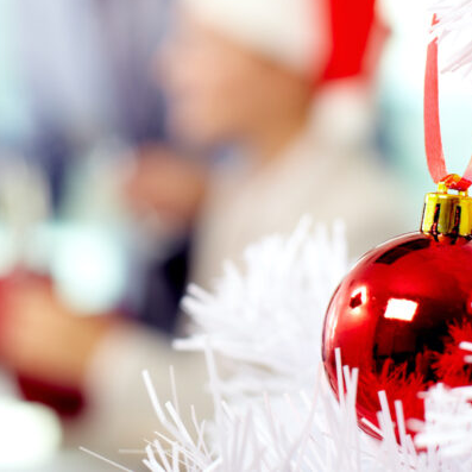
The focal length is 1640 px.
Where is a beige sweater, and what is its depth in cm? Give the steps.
Location: (218, 243)
Edge pixels: (71, 442), (359, 146)
Size in pixels = √((359 − 71)² + (442 − 146)²) = 413 px
Physical size ≈ 54.2 cm
Distance from the camera = focal length × physical size / size in pixels = 1640 × 54.2 / 413 = 215.2 cm
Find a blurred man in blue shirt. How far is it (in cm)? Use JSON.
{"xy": [88, 4], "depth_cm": 265.2}
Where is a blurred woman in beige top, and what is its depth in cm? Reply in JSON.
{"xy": [274, 132], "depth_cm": 215.6}
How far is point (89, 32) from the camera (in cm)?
266.1
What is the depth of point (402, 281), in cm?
99.3
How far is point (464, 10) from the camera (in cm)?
99.2
